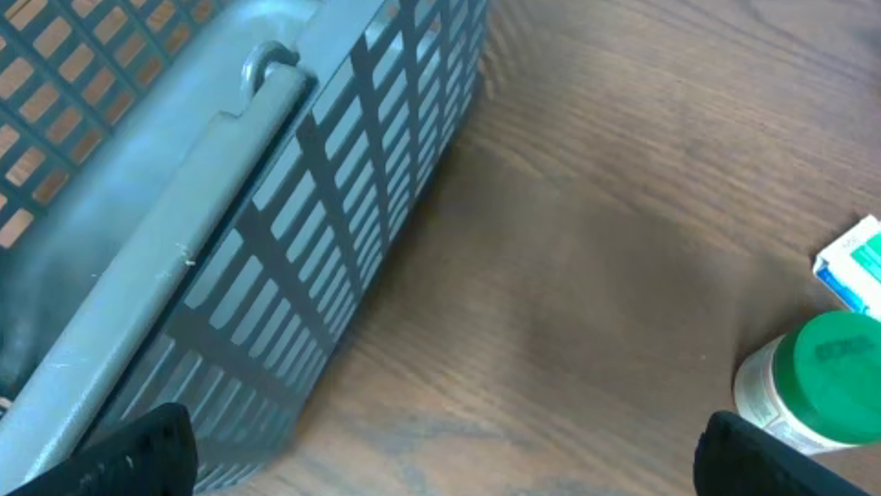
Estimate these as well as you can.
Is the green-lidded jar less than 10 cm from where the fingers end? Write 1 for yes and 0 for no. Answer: 0
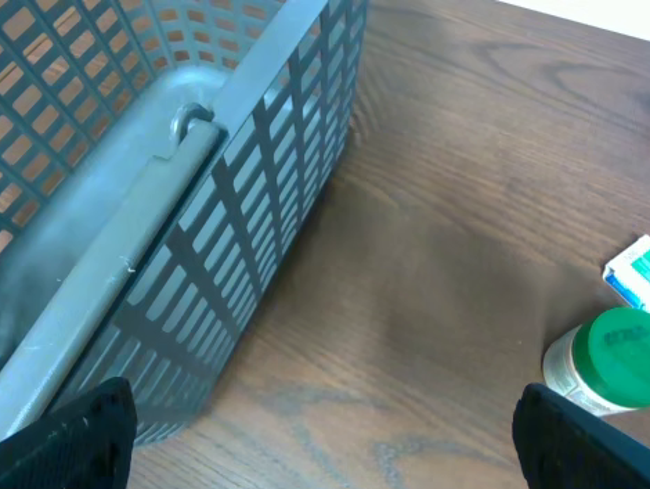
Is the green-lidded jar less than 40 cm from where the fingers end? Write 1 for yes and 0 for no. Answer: 1
